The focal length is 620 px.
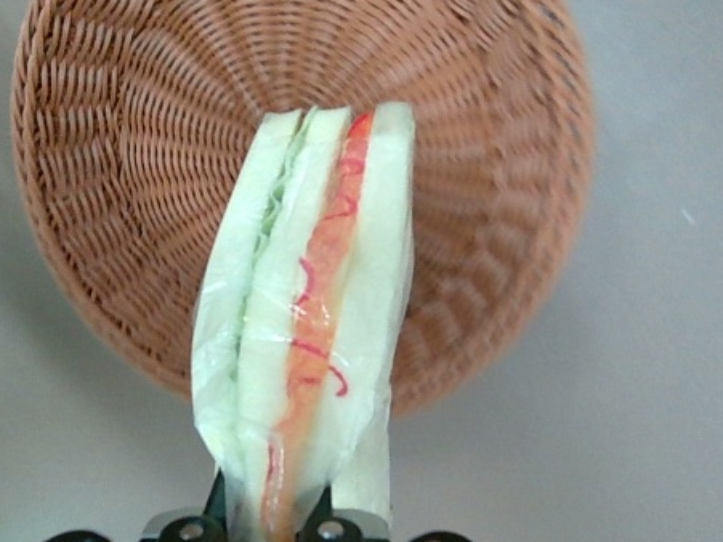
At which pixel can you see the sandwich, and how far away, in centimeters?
[315, 321], 14.5 centimeters

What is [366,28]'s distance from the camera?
0.32 metres

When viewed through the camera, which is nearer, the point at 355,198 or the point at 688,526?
the point at 355,198

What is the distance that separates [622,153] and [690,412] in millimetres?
155

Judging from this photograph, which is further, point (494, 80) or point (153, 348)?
point (153, 348)

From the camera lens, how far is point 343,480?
13.1 centimetres

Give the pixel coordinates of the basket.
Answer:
(130, 98)

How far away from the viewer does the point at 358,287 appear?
0.15 m

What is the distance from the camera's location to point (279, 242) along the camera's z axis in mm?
157

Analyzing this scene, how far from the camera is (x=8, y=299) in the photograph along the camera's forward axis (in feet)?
1.35

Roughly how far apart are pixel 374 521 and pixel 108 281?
0.897ft

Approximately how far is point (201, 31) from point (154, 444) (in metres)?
0.28

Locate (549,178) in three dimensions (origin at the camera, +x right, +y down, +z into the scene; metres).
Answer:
(0.085, -0.042, 0.290)

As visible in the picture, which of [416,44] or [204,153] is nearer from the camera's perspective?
[416,44]

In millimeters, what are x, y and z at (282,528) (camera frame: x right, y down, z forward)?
(-16, 52, 123)

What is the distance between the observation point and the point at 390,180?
17.1 centimetres

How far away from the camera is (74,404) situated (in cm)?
42.8

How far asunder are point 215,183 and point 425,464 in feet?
0.71

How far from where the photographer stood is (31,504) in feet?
1.50
